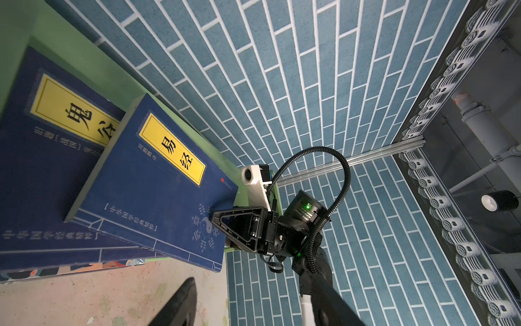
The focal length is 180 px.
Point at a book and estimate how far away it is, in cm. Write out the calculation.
Position in the image: (152, 191)
Edges: (142, 246), (181, 129)
Span in pixels = sqrt((181 - 142)^2 + (246 - 129)^2) = 123 px
True span: about 12.1 cm
Distance = focal length * true span / span in pixels = 180 * 12.1 / 123 = 17.7 cm
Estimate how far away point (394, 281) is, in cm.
65.8
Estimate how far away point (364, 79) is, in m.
0.475
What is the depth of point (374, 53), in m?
0.420
